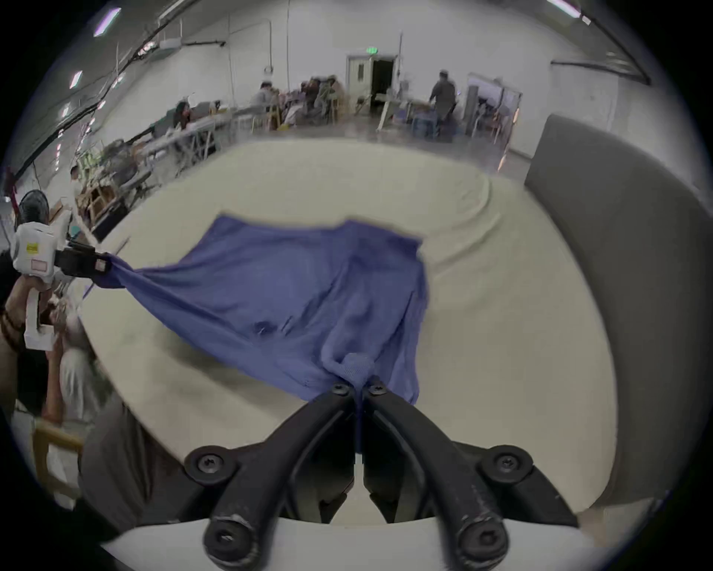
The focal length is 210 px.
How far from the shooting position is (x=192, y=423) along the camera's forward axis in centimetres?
20.2

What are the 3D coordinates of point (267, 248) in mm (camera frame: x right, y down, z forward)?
(-182, -76, 404)

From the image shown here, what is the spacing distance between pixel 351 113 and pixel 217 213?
657.8 cm

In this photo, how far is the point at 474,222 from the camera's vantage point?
21.21 inches

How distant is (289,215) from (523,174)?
4.778 metres

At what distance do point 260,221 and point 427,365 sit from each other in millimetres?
505

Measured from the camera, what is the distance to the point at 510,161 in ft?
11.710

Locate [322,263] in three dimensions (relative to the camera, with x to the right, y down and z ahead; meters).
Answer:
(-0.058, -0.038, 0.360)

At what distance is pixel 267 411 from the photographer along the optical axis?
0.235m

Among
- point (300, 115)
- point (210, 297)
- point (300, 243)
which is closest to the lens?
point (210, 297)

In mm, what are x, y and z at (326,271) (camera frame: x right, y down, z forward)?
(-48, -23, 344)

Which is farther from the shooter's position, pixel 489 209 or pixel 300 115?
pixel 300 115

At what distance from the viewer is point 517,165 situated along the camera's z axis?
11.434 ft

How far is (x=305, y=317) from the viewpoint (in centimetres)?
28.9

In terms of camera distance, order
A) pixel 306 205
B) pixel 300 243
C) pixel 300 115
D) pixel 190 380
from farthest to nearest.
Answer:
pixel 300 115 → pixel 306 205 → pixel 300 243 → pixel 190 380

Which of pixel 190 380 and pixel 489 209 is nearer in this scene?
pixel 190 380

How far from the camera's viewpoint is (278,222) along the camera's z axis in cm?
49.6

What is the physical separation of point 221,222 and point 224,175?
48.8cm

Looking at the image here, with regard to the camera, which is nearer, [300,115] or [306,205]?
[306,205]

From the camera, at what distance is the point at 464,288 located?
37.9 cm

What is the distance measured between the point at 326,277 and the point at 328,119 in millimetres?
5219

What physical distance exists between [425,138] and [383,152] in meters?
3.738

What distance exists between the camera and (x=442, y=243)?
463 millimetres
